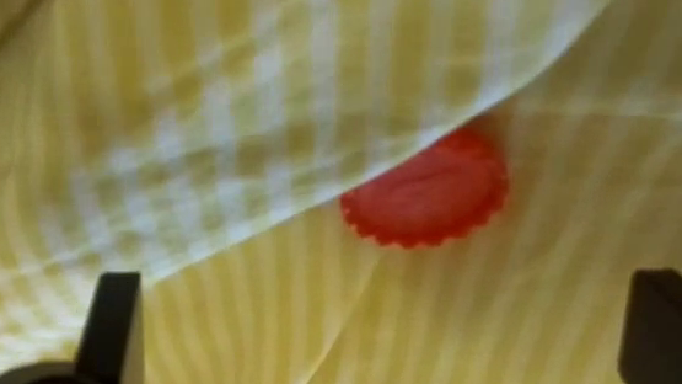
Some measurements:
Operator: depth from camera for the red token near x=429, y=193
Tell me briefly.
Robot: The distance from the camera to the red token near x=429, y=193 is 17.7 cm.
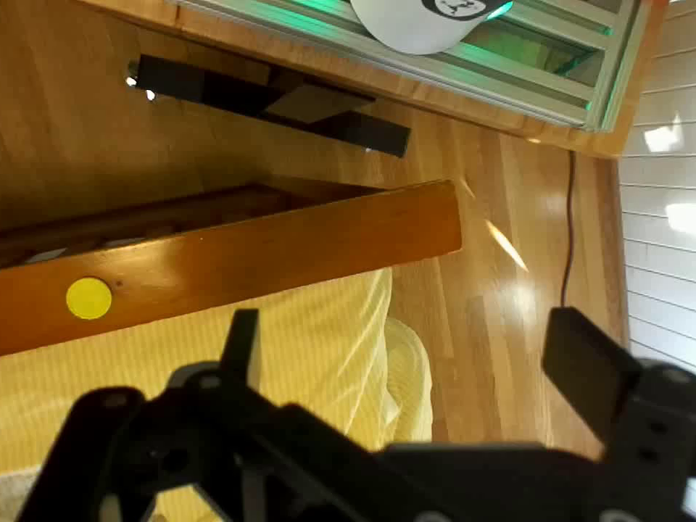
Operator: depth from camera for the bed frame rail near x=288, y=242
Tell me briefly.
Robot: The distance from the camera to the bed frame rail near x=288, y=242 is 43.4 cm.
